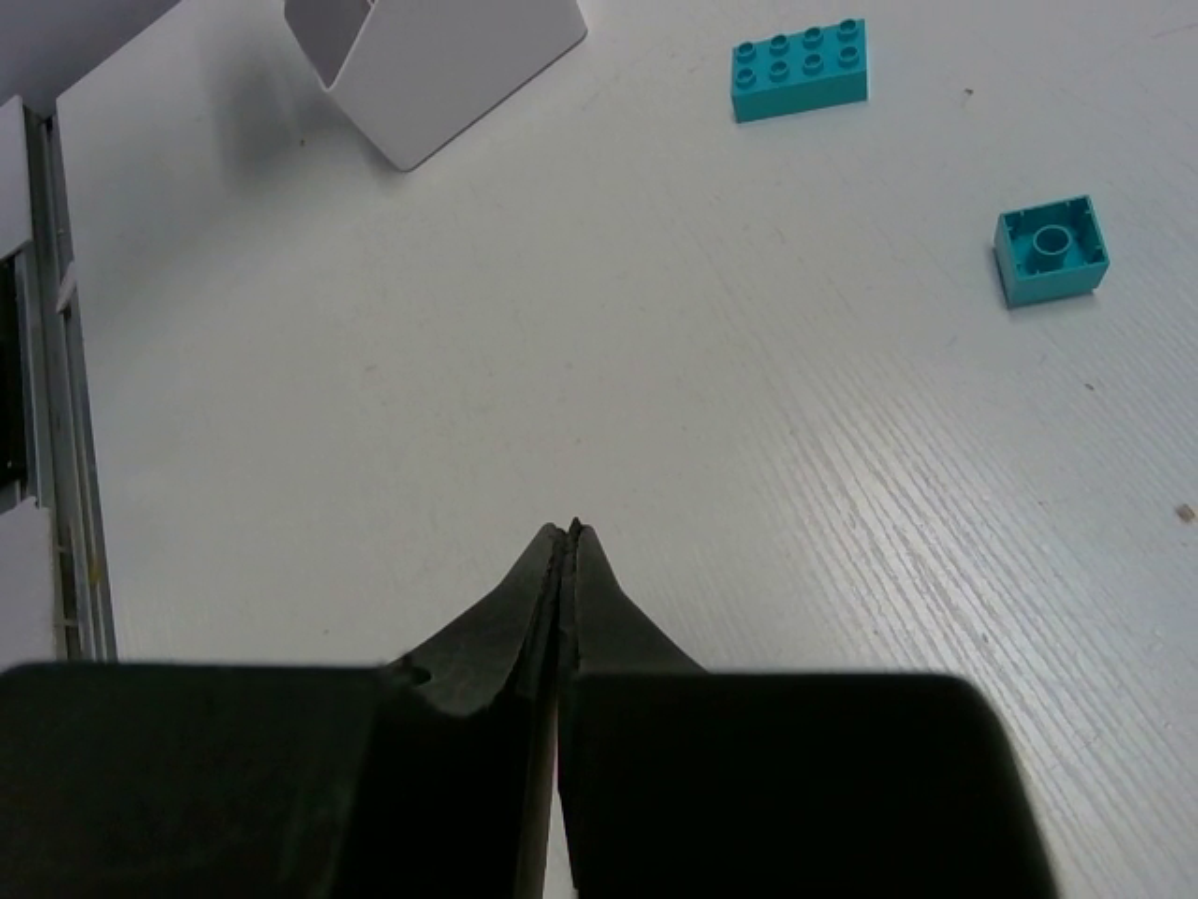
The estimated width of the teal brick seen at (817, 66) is 3.6cm.
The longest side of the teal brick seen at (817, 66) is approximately 6.1cm.
